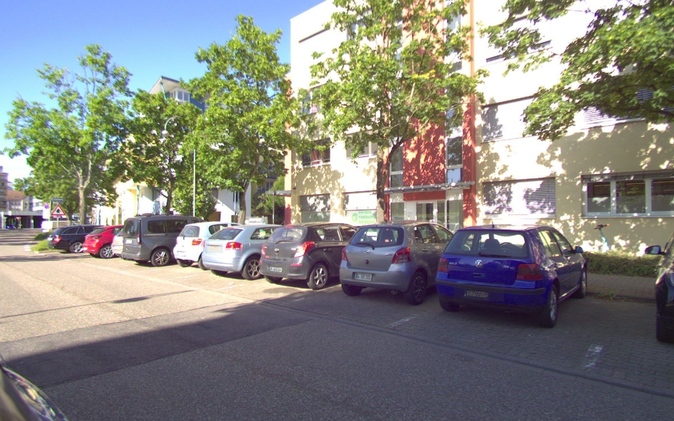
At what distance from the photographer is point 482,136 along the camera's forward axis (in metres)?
17.2

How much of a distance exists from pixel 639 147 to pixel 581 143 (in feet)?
5.79

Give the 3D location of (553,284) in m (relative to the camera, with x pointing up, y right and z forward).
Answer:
(-0.94, 2.85, 4.94)

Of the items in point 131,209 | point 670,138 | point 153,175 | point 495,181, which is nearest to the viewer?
point 670,138

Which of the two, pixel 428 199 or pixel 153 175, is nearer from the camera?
pixel 428 199

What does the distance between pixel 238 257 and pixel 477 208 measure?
1155 cm

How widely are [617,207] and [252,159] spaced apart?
1695 cm

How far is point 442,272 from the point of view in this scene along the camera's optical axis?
5902mm

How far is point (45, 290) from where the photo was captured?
938cm

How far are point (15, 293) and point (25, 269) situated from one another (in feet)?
22.5

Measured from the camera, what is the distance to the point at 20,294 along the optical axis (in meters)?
8.76

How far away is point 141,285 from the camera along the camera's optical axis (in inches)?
405

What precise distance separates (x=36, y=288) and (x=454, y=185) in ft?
50.5

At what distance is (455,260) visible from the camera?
573 centimetres

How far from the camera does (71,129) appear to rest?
75.4 feet

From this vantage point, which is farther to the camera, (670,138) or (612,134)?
(612,134)

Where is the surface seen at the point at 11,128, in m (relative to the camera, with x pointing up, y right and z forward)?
(4.79, -19.64, 23.22)

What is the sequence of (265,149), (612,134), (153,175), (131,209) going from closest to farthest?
(612,134)
(265,149)
(153,175)
(131,209)

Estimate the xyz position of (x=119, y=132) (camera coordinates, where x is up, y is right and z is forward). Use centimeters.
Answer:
(558, -1600, 2828)

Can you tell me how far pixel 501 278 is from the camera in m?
5.22

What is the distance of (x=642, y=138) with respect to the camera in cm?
1320

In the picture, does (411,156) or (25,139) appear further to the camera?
(25,139)

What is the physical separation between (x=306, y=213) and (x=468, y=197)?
11.2 m
